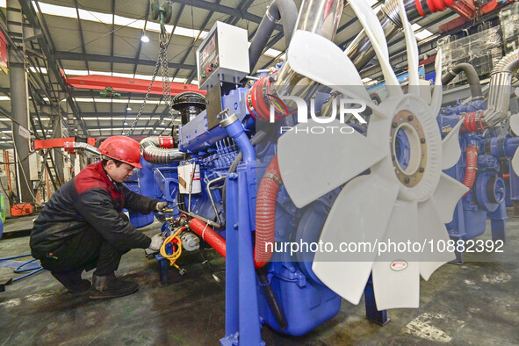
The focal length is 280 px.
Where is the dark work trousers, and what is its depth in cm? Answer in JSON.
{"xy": [83, 255], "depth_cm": 200.5}
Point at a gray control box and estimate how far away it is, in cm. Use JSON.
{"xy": [222, 55], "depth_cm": 167.7}
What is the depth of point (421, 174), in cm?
99.9
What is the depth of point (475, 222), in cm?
241.6
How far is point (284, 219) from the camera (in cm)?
124.9
